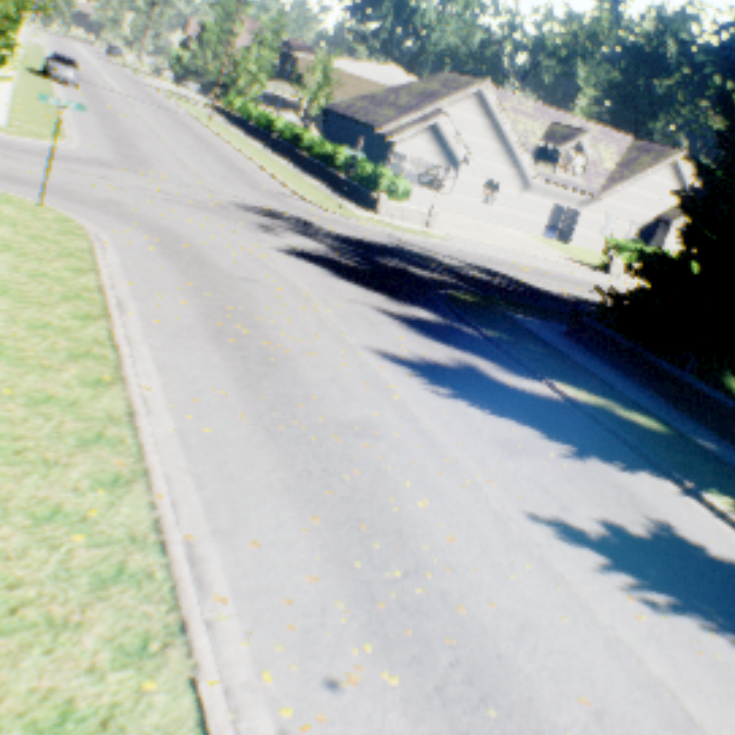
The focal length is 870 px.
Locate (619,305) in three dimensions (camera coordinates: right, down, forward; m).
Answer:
(6.80, -1.70, 22.47)

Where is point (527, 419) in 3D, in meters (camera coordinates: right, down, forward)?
(2.99, 0.90, 15.75)

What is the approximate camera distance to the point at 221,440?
448 inches

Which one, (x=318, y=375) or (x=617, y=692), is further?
(x=318, y=375)

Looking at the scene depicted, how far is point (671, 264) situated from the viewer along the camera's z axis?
807 inches

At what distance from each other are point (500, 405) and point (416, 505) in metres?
5.46

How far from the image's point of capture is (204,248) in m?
21.6

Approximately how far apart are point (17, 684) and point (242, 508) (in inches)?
141

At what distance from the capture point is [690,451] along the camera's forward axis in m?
16.3

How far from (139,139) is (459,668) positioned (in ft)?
115

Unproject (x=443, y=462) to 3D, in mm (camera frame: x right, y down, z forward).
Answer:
(1159, 1322, 12648)

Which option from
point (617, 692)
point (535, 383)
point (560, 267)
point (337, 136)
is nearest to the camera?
point (617, 692)

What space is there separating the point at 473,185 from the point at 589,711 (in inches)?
1730

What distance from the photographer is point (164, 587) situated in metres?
7.97

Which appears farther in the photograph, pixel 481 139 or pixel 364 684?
pixel 481 139

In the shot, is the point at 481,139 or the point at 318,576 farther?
the point at 481,139

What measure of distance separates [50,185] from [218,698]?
19478mm

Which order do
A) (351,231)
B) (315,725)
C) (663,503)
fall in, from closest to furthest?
(315,725) < (663,503) < (351,231)

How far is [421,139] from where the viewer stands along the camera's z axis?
151 feet

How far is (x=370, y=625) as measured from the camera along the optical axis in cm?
838

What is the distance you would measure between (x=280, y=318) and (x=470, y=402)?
431 cm

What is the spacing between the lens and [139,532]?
8.68 metres

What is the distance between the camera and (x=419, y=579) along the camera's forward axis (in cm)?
938
